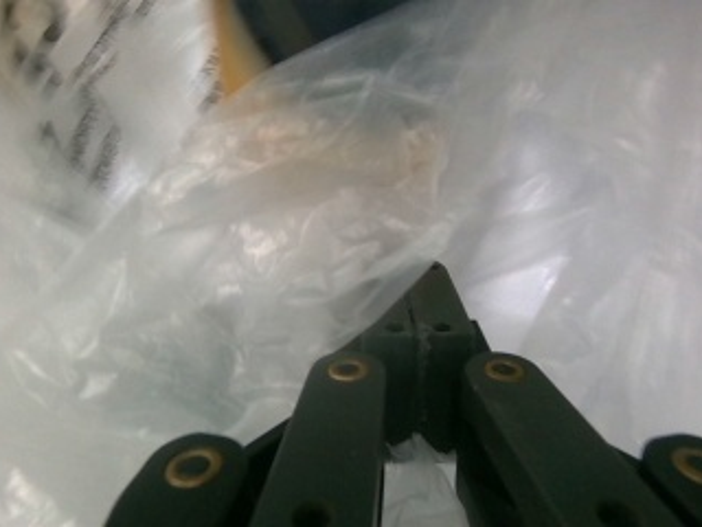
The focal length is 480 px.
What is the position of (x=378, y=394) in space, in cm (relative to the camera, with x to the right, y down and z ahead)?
(0.4, 1.8, 6.6)

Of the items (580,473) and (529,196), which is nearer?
(580,473)

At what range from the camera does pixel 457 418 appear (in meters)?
0.076

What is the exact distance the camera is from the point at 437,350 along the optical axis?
0.078 meters

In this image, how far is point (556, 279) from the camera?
0.161 m

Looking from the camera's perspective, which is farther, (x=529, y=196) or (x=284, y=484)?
(x=529, y=196)

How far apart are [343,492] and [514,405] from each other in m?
0.026

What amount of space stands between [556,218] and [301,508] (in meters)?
0.142

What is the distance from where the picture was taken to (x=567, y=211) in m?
0.162

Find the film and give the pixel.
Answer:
(273,220)

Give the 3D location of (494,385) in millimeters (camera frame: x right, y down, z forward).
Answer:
(20, 17, 68)

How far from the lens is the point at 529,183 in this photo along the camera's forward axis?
162 mm

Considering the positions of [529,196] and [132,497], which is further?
[529,196]

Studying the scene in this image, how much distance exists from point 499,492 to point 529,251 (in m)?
0.112

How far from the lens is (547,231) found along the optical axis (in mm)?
162

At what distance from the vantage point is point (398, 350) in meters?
0.079

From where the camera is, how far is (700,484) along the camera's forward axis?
0.052m

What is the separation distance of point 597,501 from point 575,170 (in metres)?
0.138
